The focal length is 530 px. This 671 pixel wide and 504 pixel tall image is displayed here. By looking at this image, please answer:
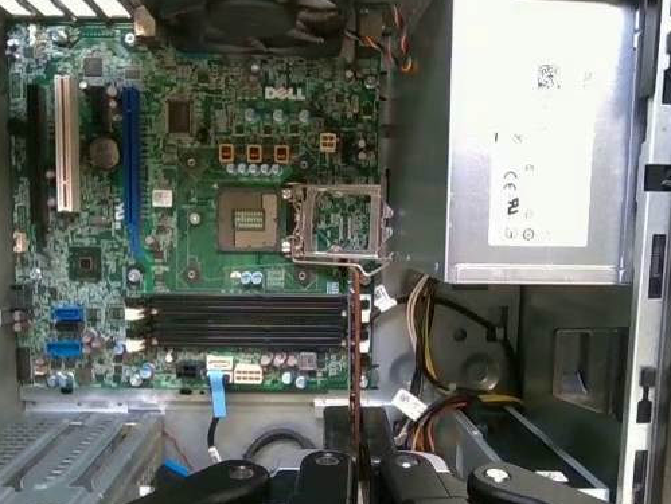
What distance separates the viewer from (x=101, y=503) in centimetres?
25.6

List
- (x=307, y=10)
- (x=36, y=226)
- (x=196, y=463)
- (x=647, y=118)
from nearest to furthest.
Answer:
(x=647, y=118) → (x=307, y=10) → (x=36, y=226) → (x=196, y=463)

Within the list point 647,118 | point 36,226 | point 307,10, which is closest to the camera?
point 647,118

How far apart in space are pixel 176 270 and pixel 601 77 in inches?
10.59

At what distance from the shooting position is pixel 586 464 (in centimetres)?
26.0

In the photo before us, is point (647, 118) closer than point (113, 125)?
Yes

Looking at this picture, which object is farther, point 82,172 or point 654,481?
point 82,172

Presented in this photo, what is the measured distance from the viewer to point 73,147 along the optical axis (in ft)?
1.112

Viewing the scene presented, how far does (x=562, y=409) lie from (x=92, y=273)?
308mm

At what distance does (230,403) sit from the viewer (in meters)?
0.379

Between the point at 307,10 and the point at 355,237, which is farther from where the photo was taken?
the point at 355,237

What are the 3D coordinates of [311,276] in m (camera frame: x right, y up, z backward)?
(-0.017, -0.017, -0.365)

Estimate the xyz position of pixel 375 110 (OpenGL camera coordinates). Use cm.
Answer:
(2.7, 9.4, -36.1)

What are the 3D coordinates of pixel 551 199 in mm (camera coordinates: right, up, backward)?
(91, 22, -227)

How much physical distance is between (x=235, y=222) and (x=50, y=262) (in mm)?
129

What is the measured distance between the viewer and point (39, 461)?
0.936ft

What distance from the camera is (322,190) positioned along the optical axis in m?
0.350

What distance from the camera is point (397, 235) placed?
0.331m

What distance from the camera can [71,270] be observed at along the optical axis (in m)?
0.352

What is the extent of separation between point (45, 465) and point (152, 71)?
25.0 centimetres

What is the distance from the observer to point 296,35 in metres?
0.281

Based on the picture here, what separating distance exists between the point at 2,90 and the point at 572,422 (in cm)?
40.2

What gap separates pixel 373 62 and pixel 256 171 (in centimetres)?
10.7
